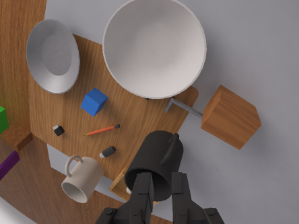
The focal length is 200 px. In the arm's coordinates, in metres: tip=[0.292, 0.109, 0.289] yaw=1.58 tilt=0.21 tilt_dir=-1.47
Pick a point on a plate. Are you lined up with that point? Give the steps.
Plate: pixel (52, 56)
Where the gripper would land: (198, 78)
Error right in the image ≈ -0.307 m
Error up in the image ≈ 0.058 m
Image right, in the arm's axes = (cos(yaw), sin(yaw)) = (cos(1.58), sin(1.58)) = (-0.009, 1.000)
Image up, in the arm's axes = (-sin(yaw), cos(yaw)) = (-1.000, -0.009)
Move = error right × image right + error up × image up = -0.307 × (-0.009, 1.000) + 0.058 × (-1.000, -0.009) = (-0.055, -0.308) m
New position = tip + move = (0.292, 0.109) + (-0.055, -0.308) = (0.237, -0.199) m
Distance to move = √((-0.055)² + (-0.308)²) = 0.313 m
Lined up (within 0.02 m)? 0.313 ≥ 0.02, so no
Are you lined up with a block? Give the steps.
Block: pixel (230, 118)
Where the gripper would land: (198, 78)
Error right in the image ≈ 0.057 m
Error up in the image ≈ -0.036 m
Image right, in the arm's axes = (cos(yaw), sin(yaw)) = (cos(1.58), sin(1.58)) = (-0.009, 1.000)
Image up, in the arm's axes = (-sin(yaw), cos(yaw)) = (-1.000, -0.009)
Move = error right × image right + error up × image up = 0.057 × (-0.009, 1.000) + (-0.036) × (-1.000, -0.009) = (0.035, 0.057) m
New position = tip + move = (0.292, 0.109) + (0.035, 0.057) = (0.327, 0.166) m
Distance to move = √(0.035² + 0.057²) = 0.067 m
Lined up (within 0.02 m)? 0.067 ≥ 0.02, so no
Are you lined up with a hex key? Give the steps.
Hex key: pixel (182, 105)
Where the gripper would land: (198, 78)
Error right in the image ≈ -0.024 m
Error up in the image ≈ -0.050 m
Image right, in the arm's axes = (cos(yaw), sin(yaw)) = (cos(1.58), sin(1.58)) = (-0.009, 1.000)
Image up, in the arm's axes = (-sin(yaw), cos(yaw)) = (-1.000, -0.009)
Move = error right × image right + error up × image up = -0.024 × (-0.009, 1.000) + (-0.050) × (-1.000, -0.009) = (0.050, -0.024) m
New position = tip + move = (0.292, 0.109) + (0.050, -0.024) = (0.342, 0.085) m
Distance to move = √(0.050² + (-0.024)²) = 0.055 m
Lined up (within 0.02 m)? 0.055 ≥ 0.02, so no
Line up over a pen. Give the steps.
Pen: pixel (103, 130)
Where the gripper would land: (198, 78)
Error right in the image ≈ -0.206 m
Error up in the image ≈ -0.121 m
Image right, in the arm's axes = (cos(yaw), sin(yaw)) = (cos(1.58), sin(1.58)) = (-0.009, 1.000)
Image up, in the arm's axes = (-sin(yaw), cos(yaw)) = (-1.000, -0.009)
Move = error right × image right + error up × image up = -0.206 × (-0.009, 1.000) + (-0.121) × (-1.000, -0.009) = (0.123, -0.205) m
New position = tip + move = (0.292, 0.109) + (0.123, -0.205) = (0.415, -0.096) m
Distance to move = √(0.123² + (-0.205)²) = 0.239 m
Lined up already (within 0.02 m)? 0.239 ≥ 0.02, so no
